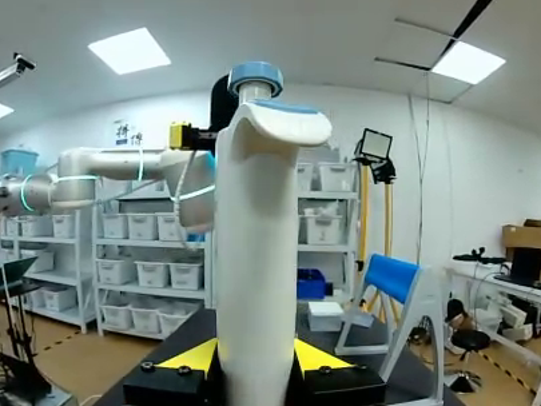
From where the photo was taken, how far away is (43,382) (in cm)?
73.6

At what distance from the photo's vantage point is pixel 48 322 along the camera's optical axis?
2.212m

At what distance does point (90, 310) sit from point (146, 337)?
755 mm

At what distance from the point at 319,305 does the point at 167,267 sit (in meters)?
1.774

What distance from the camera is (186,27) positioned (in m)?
1.862

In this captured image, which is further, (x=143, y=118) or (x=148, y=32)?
(x=143, y=118)

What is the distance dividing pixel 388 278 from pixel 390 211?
1926 millimetres

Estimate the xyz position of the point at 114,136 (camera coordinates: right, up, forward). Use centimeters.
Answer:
(-181.3, 83.6, 290.6)

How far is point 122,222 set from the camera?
7.553 feet

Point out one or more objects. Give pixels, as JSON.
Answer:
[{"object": "smooth white pipette", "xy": [254, 263]}]

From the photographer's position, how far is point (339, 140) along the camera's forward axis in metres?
2.780

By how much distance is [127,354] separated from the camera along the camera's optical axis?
1.884 m

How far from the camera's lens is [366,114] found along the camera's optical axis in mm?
2802

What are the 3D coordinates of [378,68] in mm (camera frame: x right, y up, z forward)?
(1051, 1336, 2394)

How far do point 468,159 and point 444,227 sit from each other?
909mm

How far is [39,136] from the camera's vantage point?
2990 millimetres

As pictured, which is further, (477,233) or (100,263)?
(477,233)

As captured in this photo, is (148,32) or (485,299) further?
(485,299)
